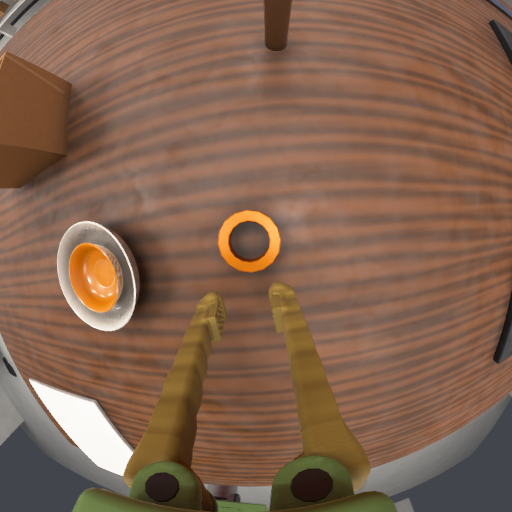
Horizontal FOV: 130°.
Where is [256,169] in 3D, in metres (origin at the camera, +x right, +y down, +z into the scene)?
(0.000, -0.080, 0.200)

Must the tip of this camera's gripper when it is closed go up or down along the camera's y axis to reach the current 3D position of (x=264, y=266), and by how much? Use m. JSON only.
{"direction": "up", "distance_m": 0.027}

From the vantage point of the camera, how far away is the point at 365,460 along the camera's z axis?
0.111ft

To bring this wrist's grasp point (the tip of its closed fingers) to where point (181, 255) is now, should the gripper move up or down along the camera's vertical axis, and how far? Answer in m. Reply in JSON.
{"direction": "up", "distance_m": 0.037}

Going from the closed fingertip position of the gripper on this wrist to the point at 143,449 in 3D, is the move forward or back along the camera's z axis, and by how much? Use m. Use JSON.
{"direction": "back", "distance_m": 0.126}

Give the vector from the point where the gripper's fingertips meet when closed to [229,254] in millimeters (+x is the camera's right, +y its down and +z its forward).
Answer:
(-17, -38, 33)

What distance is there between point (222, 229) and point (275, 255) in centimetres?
5.3

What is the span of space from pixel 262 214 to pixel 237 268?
5.4cm

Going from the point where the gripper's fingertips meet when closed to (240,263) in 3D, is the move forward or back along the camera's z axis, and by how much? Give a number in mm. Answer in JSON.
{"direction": "forward", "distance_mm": 35}

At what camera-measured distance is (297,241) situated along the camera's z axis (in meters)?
0.21

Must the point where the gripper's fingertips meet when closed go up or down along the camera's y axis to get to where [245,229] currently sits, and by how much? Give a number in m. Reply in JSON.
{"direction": "up", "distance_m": 0.061}

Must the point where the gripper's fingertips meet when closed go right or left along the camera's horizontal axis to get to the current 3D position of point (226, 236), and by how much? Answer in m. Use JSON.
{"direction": "left", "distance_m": 0.020}

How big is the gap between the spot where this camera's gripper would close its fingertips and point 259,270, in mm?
43

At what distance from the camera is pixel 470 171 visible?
18.2cm

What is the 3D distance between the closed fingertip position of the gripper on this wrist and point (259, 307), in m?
0.06

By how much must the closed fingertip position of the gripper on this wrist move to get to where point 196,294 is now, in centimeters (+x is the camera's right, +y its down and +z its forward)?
(-5.5, 0.4, 5.8)

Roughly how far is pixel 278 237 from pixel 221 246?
0.169ft

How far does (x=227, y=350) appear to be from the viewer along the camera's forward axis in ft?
0.79

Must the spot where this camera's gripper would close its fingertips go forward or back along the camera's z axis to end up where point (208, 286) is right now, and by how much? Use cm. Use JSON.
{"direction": "forward", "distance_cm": 5.5}

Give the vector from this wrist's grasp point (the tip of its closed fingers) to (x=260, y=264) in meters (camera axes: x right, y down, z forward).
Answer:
(0.011, -0.029, 0.034)
